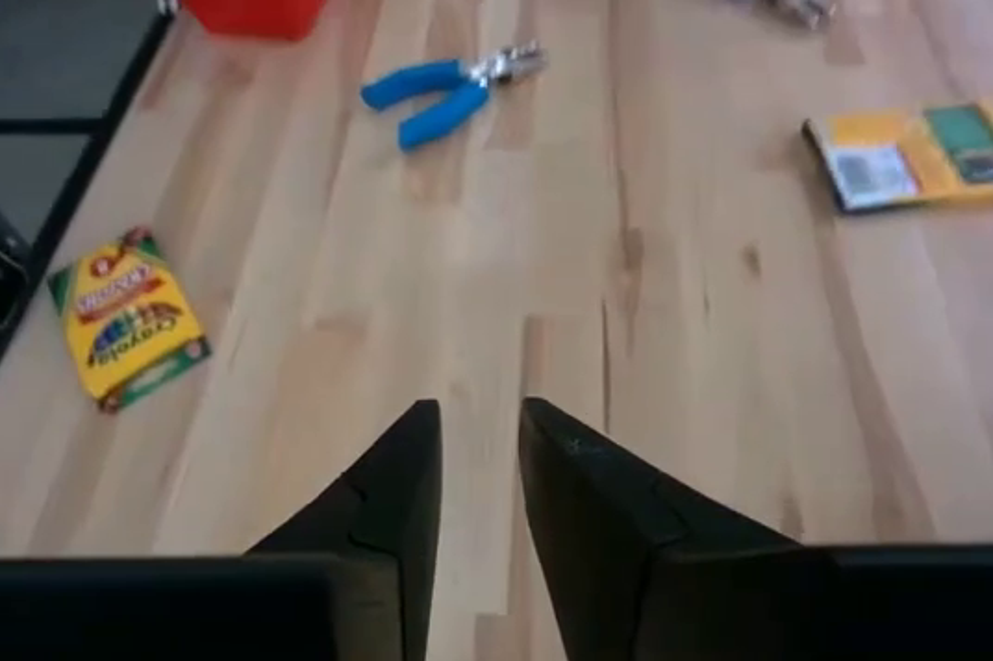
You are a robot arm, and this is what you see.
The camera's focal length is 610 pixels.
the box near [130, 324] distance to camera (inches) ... 14.3
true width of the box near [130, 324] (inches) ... 2.8
